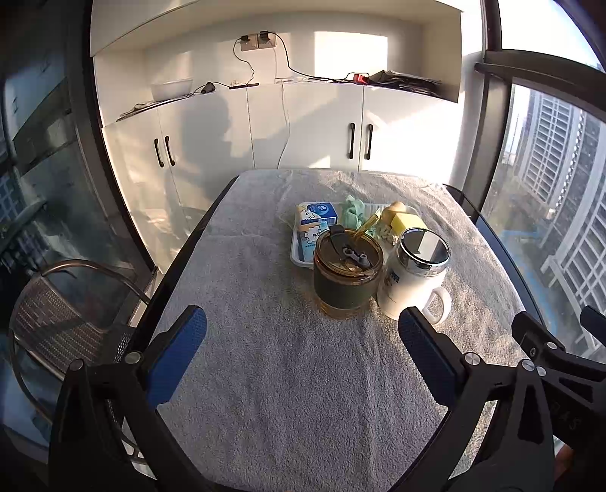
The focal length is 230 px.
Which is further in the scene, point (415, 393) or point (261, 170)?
point (261, 170)

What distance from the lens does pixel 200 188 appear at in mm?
905

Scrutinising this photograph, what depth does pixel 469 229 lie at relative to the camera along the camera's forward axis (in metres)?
0.483

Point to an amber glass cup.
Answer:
(347,278)

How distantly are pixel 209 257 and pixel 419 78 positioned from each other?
3.088ft

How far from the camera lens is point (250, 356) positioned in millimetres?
284

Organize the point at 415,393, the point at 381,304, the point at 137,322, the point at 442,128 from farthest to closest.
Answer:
the point at 137,322
the point at 442,128
the point at 381,304
the point at 415,393

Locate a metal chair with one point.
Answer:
(68, 314)

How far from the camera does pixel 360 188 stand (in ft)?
2.093

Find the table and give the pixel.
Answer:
[212, 212]

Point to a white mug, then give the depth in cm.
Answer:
(411,282), 26.7 cm

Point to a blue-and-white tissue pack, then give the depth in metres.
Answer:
(317,217), 0.437 metres

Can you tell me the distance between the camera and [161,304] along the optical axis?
35.1 cm

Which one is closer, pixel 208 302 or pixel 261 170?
pixel 208 302

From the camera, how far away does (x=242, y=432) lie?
0.202 meters

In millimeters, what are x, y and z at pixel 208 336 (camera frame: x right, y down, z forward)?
(-135, 138, 305)

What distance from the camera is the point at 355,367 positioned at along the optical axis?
268 millimetres

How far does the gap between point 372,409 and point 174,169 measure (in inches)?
40.11

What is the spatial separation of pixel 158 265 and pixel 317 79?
4.424 feet

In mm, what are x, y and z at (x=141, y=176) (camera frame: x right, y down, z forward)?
(-737, -304, 872)

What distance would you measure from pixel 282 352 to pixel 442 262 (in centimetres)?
23.7

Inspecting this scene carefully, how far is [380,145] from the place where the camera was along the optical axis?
2.410 ft
